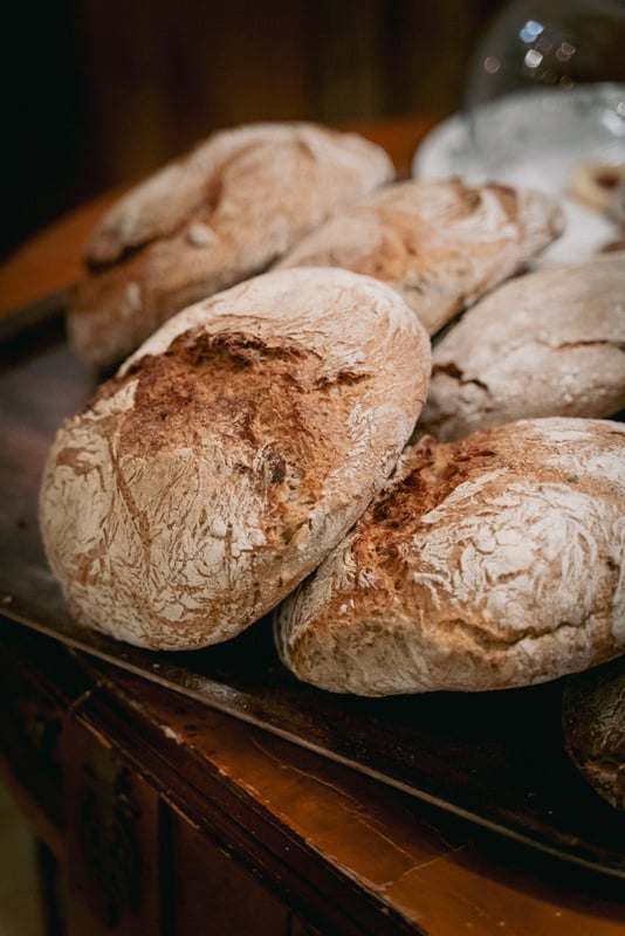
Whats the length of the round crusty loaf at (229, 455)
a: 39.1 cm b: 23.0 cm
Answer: b
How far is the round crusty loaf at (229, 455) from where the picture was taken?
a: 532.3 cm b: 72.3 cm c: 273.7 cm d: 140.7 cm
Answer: b
